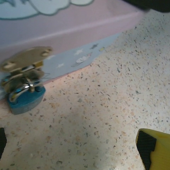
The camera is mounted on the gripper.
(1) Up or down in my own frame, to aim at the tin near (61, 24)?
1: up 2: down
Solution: 1: up
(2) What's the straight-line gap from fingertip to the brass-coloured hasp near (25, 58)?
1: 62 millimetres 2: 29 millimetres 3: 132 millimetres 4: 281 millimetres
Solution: 1: 62 millimetres
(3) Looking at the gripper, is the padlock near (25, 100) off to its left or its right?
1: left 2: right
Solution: 1: left
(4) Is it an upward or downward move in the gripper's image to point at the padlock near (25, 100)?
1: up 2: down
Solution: 1: up
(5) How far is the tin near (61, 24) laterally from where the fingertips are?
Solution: left 4 millimetres
